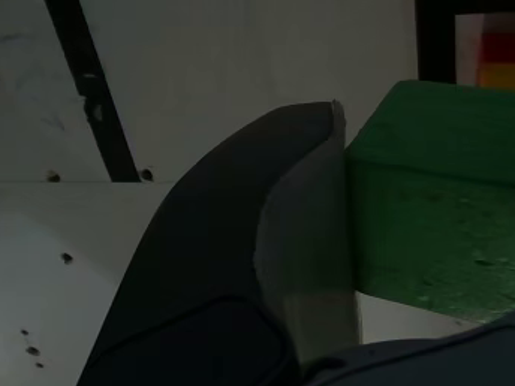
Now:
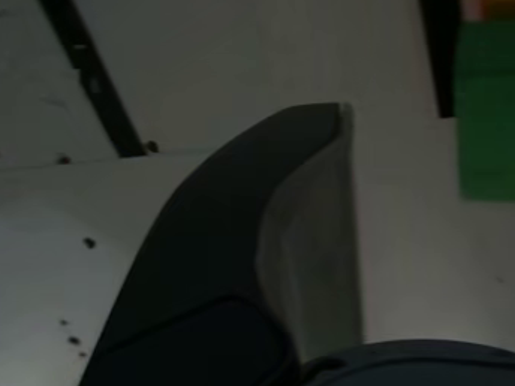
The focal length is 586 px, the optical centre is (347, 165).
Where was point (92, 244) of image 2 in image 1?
[69, 260]
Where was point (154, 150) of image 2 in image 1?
[149, 178]
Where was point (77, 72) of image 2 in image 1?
[82, 99]
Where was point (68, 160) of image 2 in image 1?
[58, 179]
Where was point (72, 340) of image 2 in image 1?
[31, 350]
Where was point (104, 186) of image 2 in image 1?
[91, 207]
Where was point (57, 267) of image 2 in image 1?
[28, 278]
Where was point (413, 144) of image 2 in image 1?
hidden
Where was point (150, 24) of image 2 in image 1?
[163, 65]
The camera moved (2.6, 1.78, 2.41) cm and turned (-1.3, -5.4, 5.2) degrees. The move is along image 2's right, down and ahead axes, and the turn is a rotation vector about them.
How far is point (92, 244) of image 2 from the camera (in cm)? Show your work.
Match in image 1: (69, 260)
Lens distortion: small
Without the rotation = (69, 260) rotated by (1.3, 5.4, -5.2) degrees = (143, 264)
Disparity in x = 143 - 92 = 51 px
Pixels from centre = 143 - 347 = -204 px
Depth = (focal length * move right - pixels from centre * move ahead) / disparity = (586 * 2.6 - (-204) * 2.41) / 51 = (1523.6 - (-491.64)) / 51 = 2015.24 / 51 = 39.5 cm
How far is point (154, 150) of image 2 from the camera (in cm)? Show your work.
Match in image 1: (149, 178)
Lens distortion: small
Without the rotation = (149, 178) rotated by (1.3, 5.4, -5.2) degrees = (210, 179)
Disparity in x = 210 - 154 = 56 px
Pixels from centre = 210 - 347 = -137 px
Depth = (focal length * move right - pixels from centre * move ahead) / disparity = (586 * 2.6 - (-137) * 2.41) / 56 = (1523.6 - (-330.17)) / 56 = 1853.77 / 56 = 33.1 cm
